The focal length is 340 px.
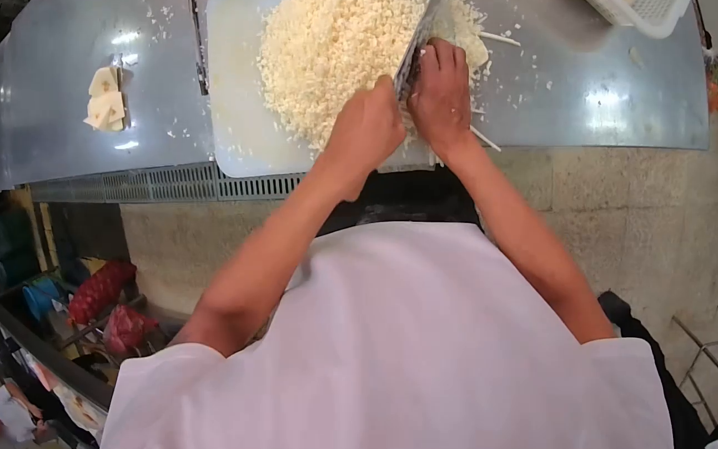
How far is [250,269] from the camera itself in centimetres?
34.9

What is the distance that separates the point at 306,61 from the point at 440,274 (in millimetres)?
315

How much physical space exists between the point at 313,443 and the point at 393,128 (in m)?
0.297

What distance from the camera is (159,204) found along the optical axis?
5.505 feet

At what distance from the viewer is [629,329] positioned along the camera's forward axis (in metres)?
1.215

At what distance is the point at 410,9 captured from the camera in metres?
0.396

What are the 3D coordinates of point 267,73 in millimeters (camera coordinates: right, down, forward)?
(-138, -224, 464)

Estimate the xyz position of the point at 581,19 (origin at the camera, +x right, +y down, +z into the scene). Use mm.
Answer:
(350, -306, 371)

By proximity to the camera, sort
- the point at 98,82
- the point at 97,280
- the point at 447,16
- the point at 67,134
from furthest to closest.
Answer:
the point at 97,280, the point at 67,134, the point at 98,82, the point at 447,16

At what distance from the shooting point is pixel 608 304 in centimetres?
136.8

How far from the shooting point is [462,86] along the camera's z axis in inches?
14.89

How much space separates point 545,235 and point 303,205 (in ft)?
0.900

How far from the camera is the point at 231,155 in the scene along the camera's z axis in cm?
52.0

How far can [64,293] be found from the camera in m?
2.120

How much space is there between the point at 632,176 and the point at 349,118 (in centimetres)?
148.6

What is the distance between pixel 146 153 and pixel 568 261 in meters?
0.774

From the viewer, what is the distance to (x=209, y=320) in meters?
0.305

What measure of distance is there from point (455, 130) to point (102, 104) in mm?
716

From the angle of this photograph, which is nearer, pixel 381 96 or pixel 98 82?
pixel 381 96

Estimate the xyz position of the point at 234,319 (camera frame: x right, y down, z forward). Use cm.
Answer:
(-13.6, 10.7, 35.0)

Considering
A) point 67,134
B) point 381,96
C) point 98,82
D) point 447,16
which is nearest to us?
point 381,96

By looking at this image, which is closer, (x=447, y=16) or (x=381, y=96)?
(x=381, y=96)
